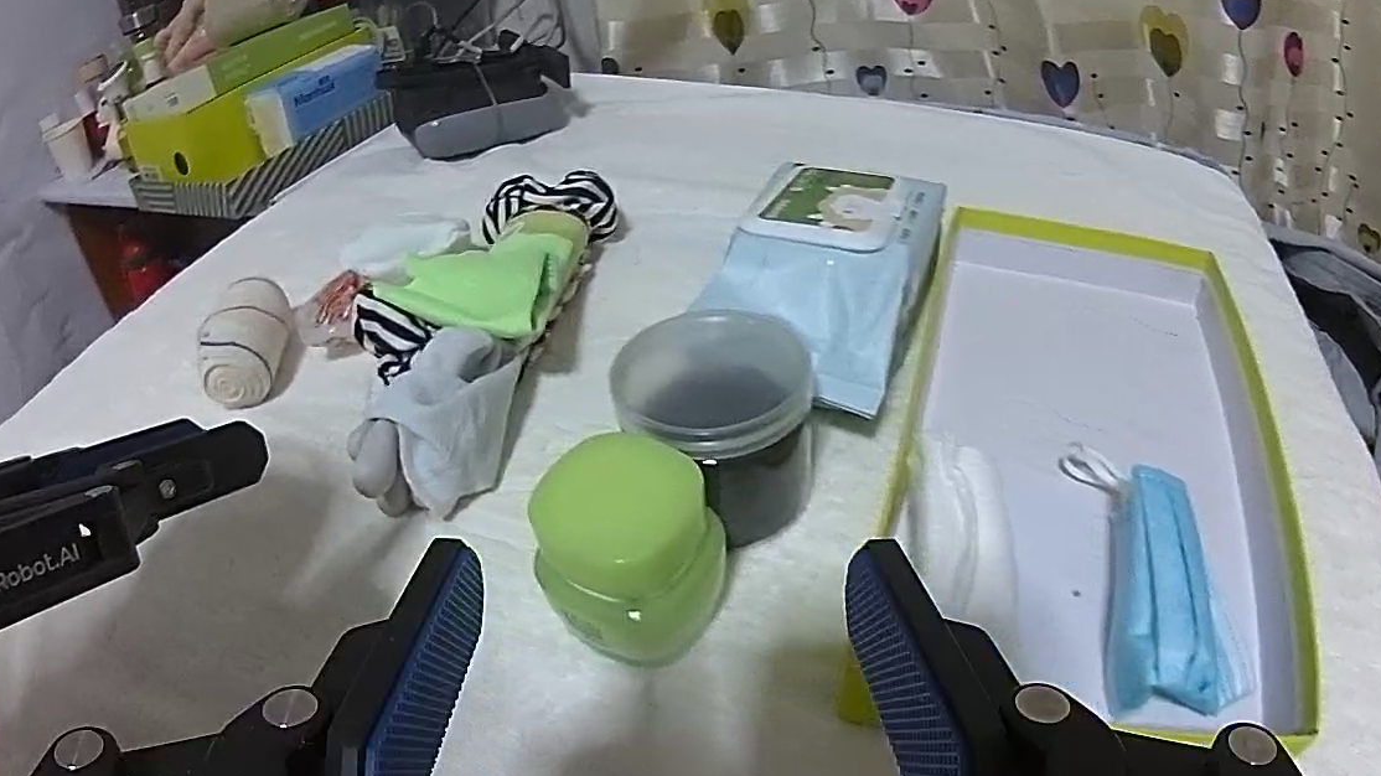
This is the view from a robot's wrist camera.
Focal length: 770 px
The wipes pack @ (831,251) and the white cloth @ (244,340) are 287 mm apart.
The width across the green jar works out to 56 mm.
